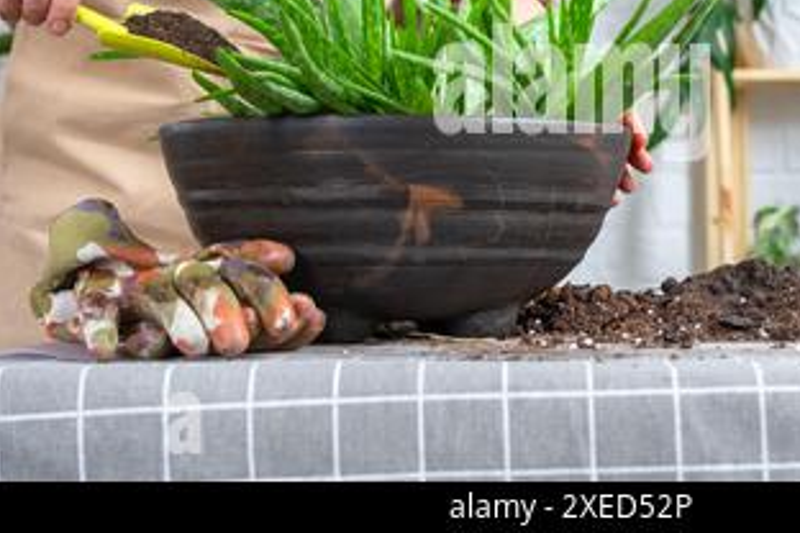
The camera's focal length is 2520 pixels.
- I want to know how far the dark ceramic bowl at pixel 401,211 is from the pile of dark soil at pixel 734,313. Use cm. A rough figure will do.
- They're about 26 centimeters apart.
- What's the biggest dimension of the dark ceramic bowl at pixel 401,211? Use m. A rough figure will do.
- Looks like 0.28 meters.
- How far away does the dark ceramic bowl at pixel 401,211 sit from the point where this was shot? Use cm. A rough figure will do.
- I'd say 165 centimeters.
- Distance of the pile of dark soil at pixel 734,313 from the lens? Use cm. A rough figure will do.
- Close to 175 centimeters.
